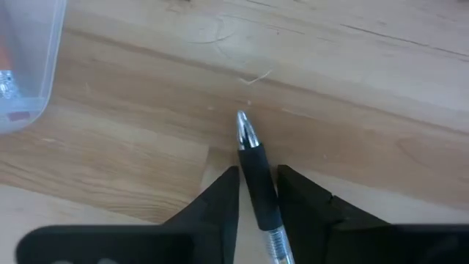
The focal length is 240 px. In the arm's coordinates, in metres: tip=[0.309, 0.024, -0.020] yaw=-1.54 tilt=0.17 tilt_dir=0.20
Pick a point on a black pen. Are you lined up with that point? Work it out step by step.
Black pen: pixel (253, 165)
Spot straight below the gripper: (258, 174)
Error right in the image ≈ -0.002 m
Error up in the image ≈ 0.006 m
Image right, in the arm's axes = (cos(yaw), sin(yaw)) = (cos(-1.54), sin(-1.54)) = (0.031, -1.000)
Image up, in the arm's axes = (-sin(yaw), cos(yaw)) = (1.000, 0.031)
Move = error right × image right + error up × image up = -0.002 × (0.031, -1.000) + 0.006 × (1.000, 0.031) = (0.006, 0.002) m
New position = tip + move = (0.309, 0.024) + (0.006, 0.002) = (0.315, 0.026) m
Length of the move = √(0.006² + 0.002²) = 0.006 m
Lined up (within 0.02 m)? 0.006 < 0.02, so yes
